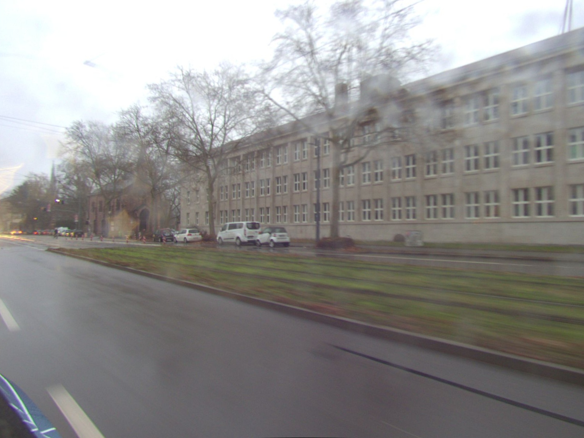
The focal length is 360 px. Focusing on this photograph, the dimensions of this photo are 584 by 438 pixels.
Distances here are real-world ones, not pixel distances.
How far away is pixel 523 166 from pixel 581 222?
4.95 metres

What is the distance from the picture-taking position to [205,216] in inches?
2251

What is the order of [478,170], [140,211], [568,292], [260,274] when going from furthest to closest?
[140,211], [478,170], [260,274], [568,292]

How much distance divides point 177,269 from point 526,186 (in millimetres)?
23619

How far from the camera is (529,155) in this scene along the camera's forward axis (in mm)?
23999

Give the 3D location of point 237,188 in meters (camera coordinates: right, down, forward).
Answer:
(-7.64, -4.20, 51.11)

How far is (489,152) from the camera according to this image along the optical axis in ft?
99.0

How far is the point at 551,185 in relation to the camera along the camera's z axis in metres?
23.0

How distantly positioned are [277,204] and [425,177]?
19.3 metres

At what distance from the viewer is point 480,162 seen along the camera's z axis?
98.9ft

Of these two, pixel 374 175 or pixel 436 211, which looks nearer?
pixel 436 211

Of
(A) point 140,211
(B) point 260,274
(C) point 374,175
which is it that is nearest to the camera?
(B) point 260,274

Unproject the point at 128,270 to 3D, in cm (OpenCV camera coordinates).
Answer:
(-513, 157, 1166)

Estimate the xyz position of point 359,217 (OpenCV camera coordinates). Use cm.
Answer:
(645, -11, 3464)

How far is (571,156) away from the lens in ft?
73.5

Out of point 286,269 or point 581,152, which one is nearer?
point 286,269

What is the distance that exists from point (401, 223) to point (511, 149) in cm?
988

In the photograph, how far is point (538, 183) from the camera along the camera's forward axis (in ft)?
77.3

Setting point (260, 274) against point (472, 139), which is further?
point (472, 139)

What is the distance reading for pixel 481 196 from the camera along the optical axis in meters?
31.4

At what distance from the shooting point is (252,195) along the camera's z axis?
160 feet

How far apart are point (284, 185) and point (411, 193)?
1718 cm

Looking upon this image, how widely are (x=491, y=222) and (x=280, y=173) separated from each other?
25.0 meters
